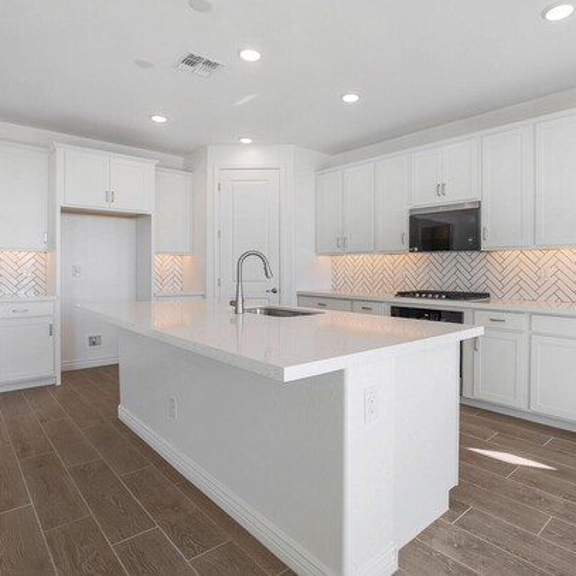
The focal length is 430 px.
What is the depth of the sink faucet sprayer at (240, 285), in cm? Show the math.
Endpoints: (250, 250), (243, 314)
Actual span ~ 39.4 cm
Apparent span = sqrt((250 - 243)**2 + (314 - 250)**2) = 64 px
Depth = focal length * actual span / apparent span = 430 * 39.4 / 64 = 264.7 cm
